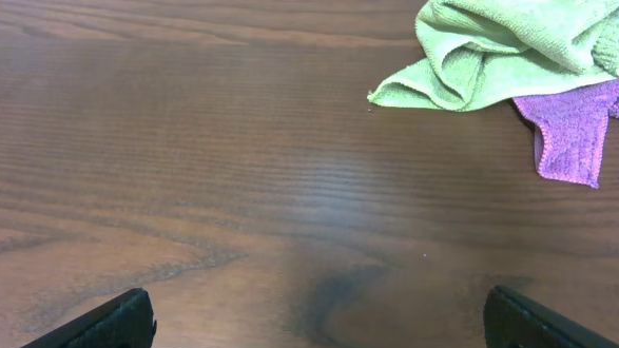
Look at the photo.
Question: To centre the green cloth at pixel (511, 47) in a zoomed-in view, which direction should the view window pan, right or left? Return JSON.
Answer: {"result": "right"}

Question: To bring the green cloth at pixel (511, 47) to the middle of the view, should the image content be dragged right or left? Return JSON.
Answer: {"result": "left"}

